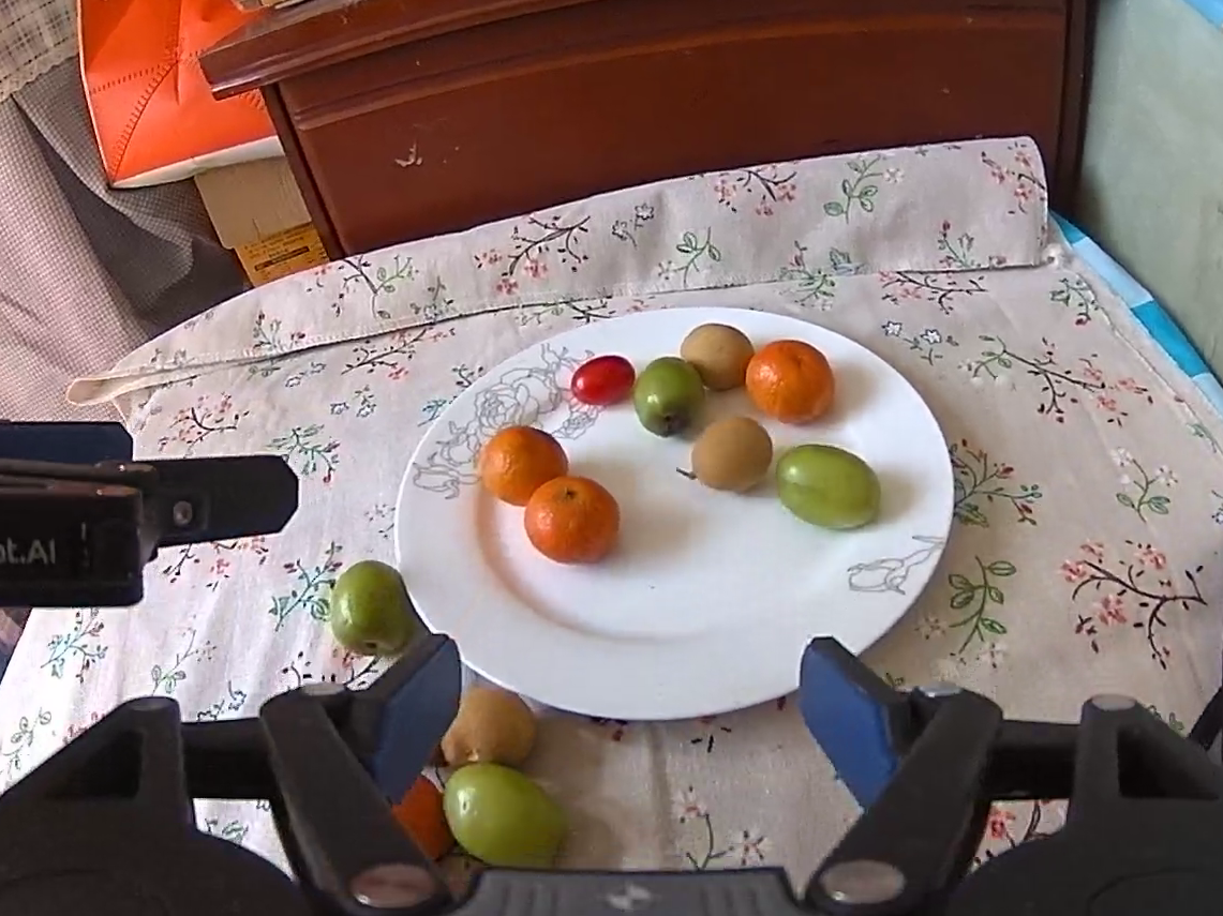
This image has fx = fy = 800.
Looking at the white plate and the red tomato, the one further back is the red tomato.
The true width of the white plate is 19.9 centimeters.
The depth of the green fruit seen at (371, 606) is 25.5 centimeters.
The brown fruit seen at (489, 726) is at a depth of 21.6 centimeters.
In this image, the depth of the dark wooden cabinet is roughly 37.6 centimeters.
